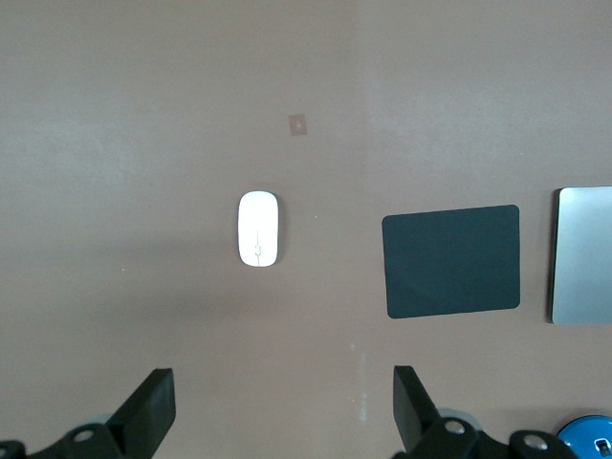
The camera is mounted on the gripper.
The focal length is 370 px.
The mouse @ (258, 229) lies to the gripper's left.
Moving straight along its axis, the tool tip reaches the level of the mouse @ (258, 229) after 38 cm.
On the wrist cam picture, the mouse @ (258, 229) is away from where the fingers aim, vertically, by 3 cm up.
